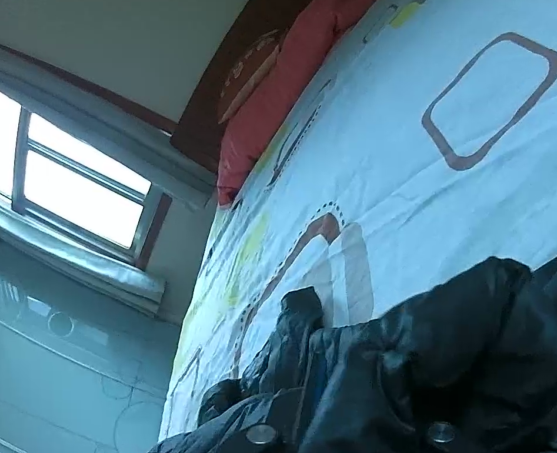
From where this photo was taken, how far away is the surface at <401, 105>?
34.3 centimetres, roughly.
The surface at <47, 335> — depth?
The camera is 203.9 centimetres from the surface at <47, 335>.
The surface at <91, 235> or the surface at <455, 128>: which one is nearer the camera?
It's the surface at <455, 128>.
